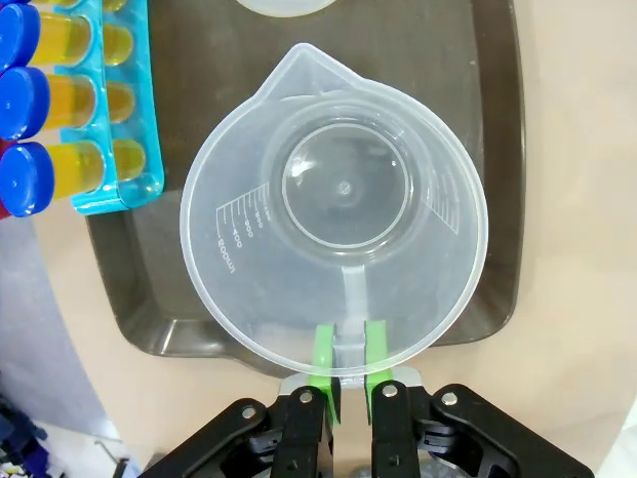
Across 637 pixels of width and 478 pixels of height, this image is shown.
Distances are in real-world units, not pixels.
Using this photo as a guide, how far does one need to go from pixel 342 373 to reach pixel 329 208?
11.8 cm

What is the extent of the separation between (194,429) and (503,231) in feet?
1.07

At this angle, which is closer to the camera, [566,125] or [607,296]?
[566,125]

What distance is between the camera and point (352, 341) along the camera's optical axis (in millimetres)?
127

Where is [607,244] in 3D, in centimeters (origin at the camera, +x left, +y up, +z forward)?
(-23.4, -0.3, 23.7)

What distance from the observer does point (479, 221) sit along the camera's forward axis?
101 millimetres

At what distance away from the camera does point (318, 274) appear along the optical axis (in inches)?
7.12

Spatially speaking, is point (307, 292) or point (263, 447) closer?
point (263, 447)

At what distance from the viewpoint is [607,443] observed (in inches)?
12.22

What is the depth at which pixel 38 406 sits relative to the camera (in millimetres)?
1693

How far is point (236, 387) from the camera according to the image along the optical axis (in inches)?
11.74

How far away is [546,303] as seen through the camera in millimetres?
256

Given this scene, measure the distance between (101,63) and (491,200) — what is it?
249mm

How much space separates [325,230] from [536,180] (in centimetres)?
15.3

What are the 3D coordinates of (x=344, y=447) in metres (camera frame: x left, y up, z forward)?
(-0.024, -0.199, 0.317)

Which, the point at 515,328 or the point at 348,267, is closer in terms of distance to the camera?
the point at 348,267

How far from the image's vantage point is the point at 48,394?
1630 millimetres

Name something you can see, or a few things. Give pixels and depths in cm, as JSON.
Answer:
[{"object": "jug", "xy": [334, 205], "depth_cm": 21.1}]
